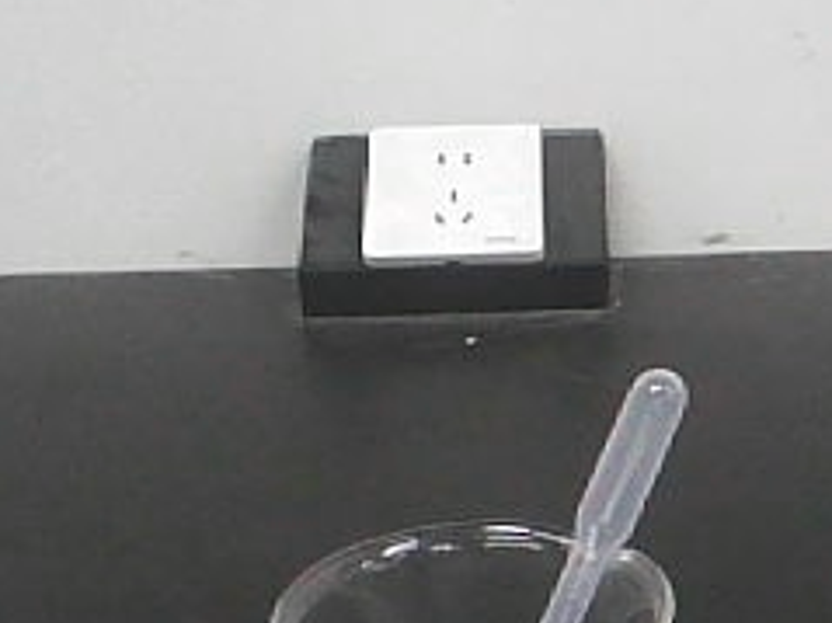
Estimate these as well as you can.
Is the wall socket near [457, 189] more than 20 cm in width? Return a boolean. false
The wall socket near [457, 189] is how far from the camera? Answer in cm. 82.4 cm
